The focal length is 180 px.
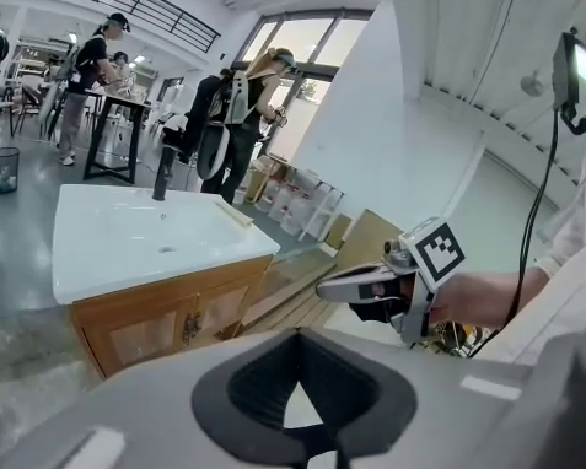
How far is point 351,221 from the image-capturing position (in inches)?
97.08

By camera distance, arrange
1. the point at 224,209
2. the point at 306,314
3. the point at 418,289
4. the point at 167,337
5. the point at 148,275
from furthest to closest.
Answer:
the point at 306,314 → the point at 224,209 → the point at 167,337 → the point at 148,275 → the point at 418,289

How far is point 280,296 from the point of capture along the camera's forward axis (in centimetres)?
131.4

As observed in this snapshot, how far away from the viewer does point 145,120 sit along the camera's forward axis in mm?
3145

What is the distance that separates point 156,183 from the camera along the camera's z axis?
0.510 meters

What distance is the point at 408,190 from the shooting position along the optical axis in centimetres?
209.7

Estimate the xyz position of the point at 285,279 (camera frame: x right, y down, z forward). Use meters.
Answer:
(-0.064, 0.381, 1.541)

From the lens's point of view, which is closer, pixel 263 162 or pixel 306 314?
pixel 306 314

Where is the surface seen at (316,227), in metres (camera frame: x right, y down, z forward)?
(0.315, -0.093, 2.484)

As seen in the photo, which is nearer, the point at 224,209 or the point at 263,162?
the point at 224,209

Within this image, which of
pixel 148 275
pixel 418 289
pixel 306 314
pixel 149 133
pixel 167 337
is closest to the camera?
pixel 418 289

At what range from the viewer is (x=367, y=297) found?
0.214 m

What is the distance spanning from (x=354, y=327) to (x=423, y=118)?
2699mm

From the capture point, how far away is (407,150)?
205.0 centimetres

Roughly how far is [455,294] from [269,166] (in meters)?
2.828

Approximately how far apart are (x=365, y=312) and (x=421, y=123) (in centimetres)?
278.3

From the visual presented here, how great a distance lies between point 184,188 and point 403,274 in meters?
2.425

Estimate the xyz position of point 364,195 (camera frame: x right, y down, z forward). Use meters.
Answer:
(0.953, -0.526, 2.362)

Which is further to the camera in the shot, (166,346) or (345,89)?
(345,89)

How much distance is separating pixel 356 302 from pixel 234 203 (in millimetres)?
2352

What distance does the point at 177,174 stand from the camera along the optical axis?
2.278 metres

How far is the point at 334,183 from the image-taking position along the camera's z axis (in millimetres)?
2528

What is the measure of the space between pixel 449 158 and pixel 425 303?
8.700 feet
